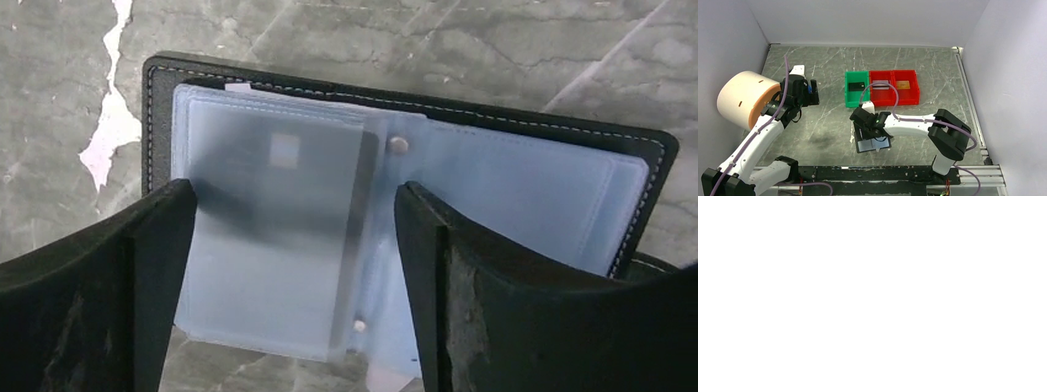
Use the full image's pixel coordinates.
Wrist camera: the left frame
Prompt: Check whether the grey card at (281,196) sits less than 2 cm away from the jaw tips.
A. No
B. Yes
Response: B

